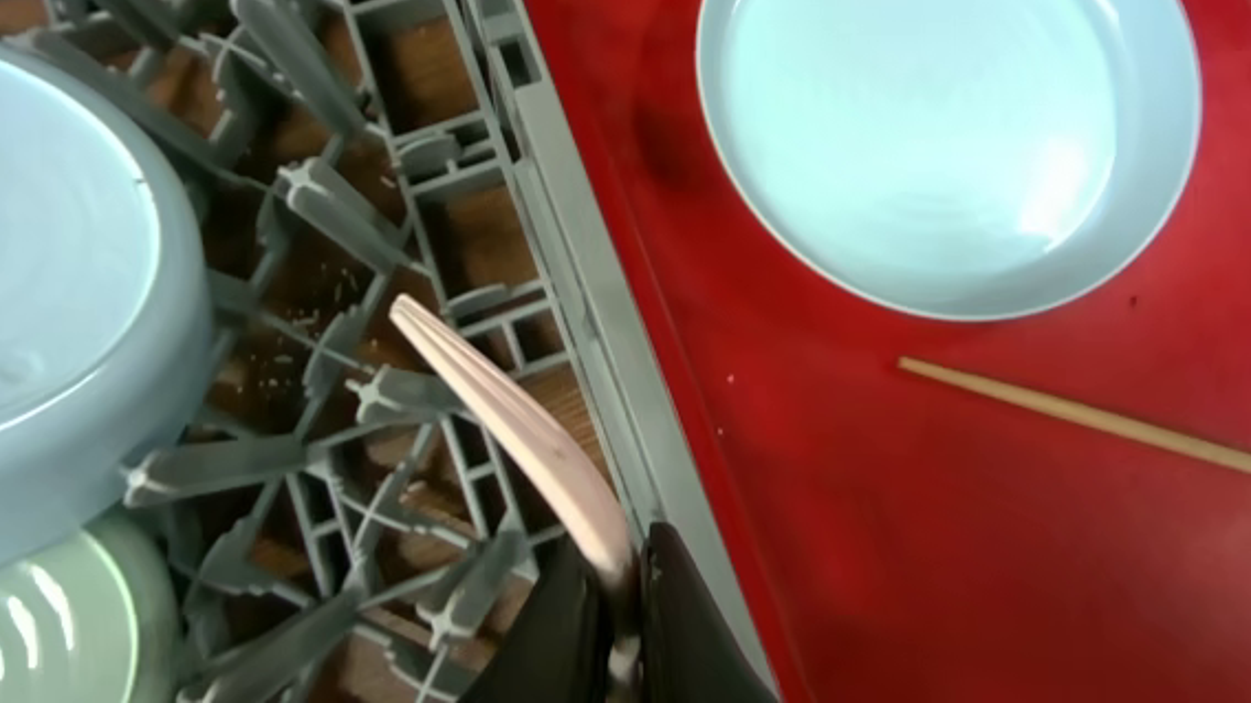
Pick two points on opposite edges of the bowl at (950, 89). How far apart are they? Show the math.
Real size ≈ 18.3 cm
Edge pixels: (705, 115), (1199, 115)
Apparent size = 1199 − 705 = 494 px
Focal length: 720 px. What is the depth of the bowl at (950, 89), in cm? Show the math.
Distance = focal length × real size ÷ apparent size = 720 × 18.3 ÷ 494 = 26.7 cm
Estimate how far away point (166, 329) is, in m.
0.15
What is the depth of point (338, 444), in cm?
23.0
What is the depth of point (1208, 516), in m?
0.26
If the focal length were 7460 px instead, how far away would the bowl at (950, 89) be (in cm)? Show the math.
Distance = focal length × real size ÷ apparent size = 7460 × 18.3 ÷ 494 = 276.4 cm
